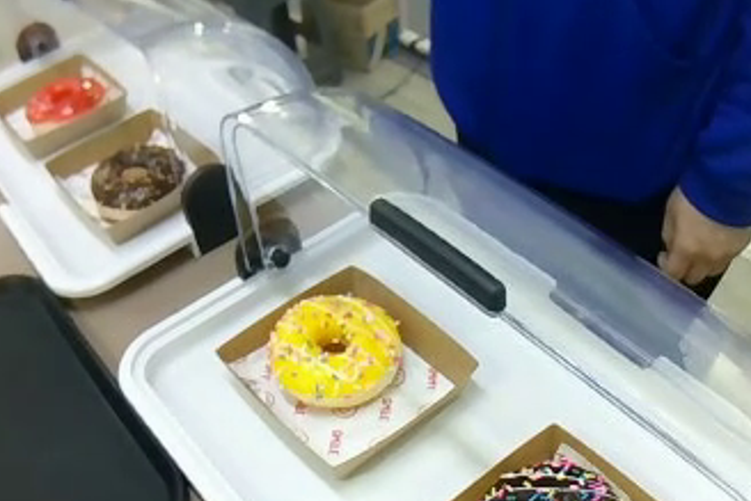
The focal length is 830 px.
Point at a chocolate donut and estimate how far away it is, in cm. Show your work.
Pixel: (129, 179)
Opposite edges: (94, 198), (180, 155)
Span in pixels = sqrt((180 - 94)^2 + (198 - 155)^2) = 96 px
Physical span ≈ 9.2 cm
Distance = focal length * physical span / span in pixels = 830 * 9.2 / 96 = 79.5 cm
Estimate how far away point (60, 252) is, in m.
0.724
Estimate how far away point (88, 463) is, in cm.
57.6
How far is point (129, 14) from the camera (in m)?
0.646
